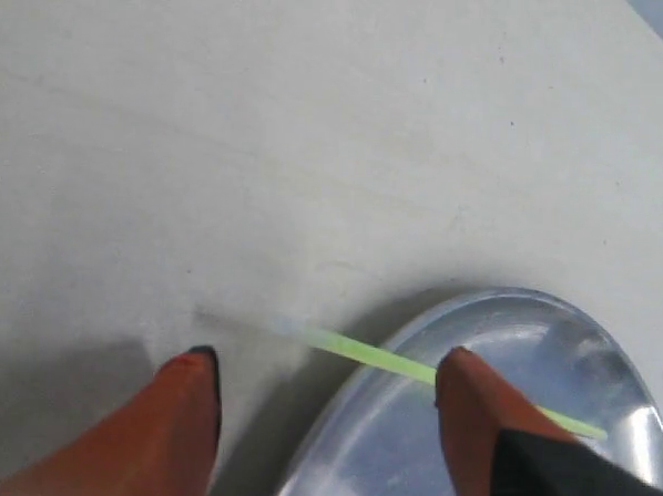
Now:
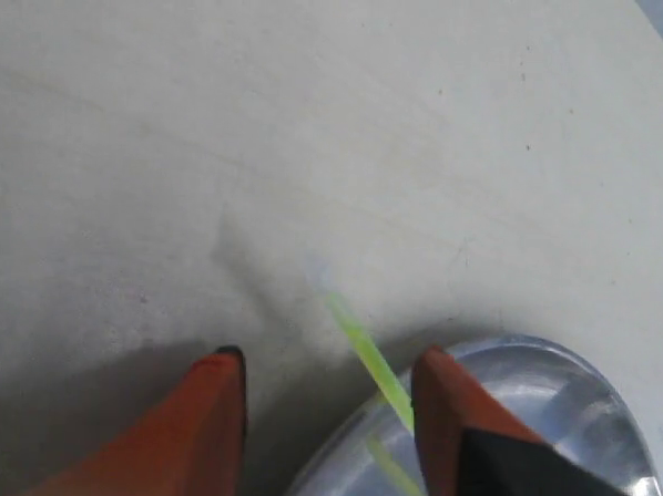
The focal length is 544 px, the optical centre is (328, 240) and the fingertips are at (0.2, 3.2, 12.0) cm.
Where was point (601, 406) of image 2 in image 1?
[591, 344]
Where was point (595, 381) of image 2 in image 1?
[586, 324]
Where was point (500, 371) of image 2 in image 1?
[495, 319]
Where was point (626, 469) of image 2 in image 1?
[626, 406]
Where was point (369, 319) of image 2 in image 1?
[375, 282]
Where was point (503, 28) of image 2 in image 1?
[480, 19]
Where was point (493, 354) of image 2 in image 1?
[489, 305]
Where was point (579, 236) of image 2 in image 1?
[570, 200]
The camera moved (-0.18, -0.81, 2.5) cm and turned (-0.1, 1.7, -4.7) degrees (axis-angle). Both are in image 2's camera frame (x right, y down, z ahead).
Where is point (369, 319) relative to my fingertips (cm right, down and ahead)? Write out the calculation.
Same point in image 1: (375, 282)
Lens distortion: small
Corrected for the turn = (375, 282) rotated by (0.1, -1.7, 4.7) degrees = (355, 284)
Parallax in y = 284 - 319 = -35 px
Pixels from centre = 284 - 240 = 44 px
Depth = (focal length * move down - pixels from centre * move ahead) / parallax = (544 * (-0.81) - 44 * 2.5) / (-35) = (-440.64 - 110) / (-35) = -550.64 / (-35) = 15.7 cm
Right of the camera = (x - centre x) * depth / focal length = (369 - 328) * 15.7 / 544 = 1.2 cm
Down from the camera = (y - centre y) * depth / focal length = (319 - 240) * 15.7 / 544 = 2.3 cm
Offset = (right, down, depth) - fingertips = (1.2, 2.3, 15.7) - (0.2, 3.2, 12.0) = (1.0, -0.9, 3.7) cm
Between the fingers? no
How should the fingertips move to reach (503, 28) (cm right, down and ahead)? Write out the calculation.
Same point in image 1: (480, 19)
Lens distortion: small
Corrected for the turn = (480, 19) rotated by (0.1, -1.7, 4.7) degrees = (480, 32)
Parallax in x = 480 - 503 = -23 px
Pixels from centre = 480 - 328 = 152 px
Depth = (focal length * move right - pixels from centre * move ahead) / parallax = (544 * (-0.18) - 152 * 2.5) / (-23) = (-97.92 - 380) / (-23) = -477.92 / (-23) = 20.8 cm
Right of the camera = (x - centre x) * depth / focal length = (503 - 328) * 20.8 / 544 = 6.7 cm
Down from the camera = (y - centre y) * depth / focal length = (28 - 240) * 20.8 / 544 = -8.1 cm
Offset = (right, down, depth) - fingertips = (6.7, -8.1, 20.8) - (0.2, 3.2, 12.0) = (6.5, -11.3, 8.8) cm
Between the fingers? no
